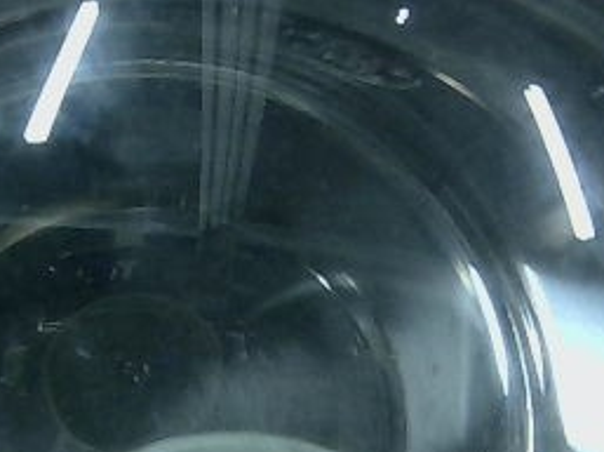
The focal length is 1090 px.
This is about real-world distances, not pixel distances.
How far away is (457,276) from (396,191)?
26mm

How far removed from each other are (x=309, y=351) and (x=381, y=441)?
0.031 metres

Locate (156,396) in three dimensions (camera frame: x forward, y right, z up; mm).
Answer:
(283, -38, -45)

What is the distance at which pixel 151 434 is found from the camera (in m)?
0.282

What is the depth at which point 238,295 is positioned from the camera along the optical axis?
0.284 meters

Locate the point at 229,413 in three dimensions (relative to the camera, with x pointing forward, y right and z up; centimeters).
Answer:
(28.7, -1.9, -5.0)

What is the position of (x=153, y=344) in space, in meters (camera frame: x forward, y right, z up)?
(0.282, -0.039, -0.031)

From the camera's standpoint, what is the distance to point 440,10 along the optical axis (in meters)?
0.203

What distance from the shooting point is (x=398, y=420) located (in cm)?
29.1

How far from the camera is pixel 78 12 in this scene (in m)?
0.201

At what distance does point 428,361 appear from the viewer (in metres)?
0.283

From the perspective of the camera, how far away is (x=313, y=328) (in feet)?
0.944

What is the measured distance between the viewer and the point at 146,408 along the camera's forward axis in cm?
28.2

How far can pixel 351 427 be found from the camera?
293mm
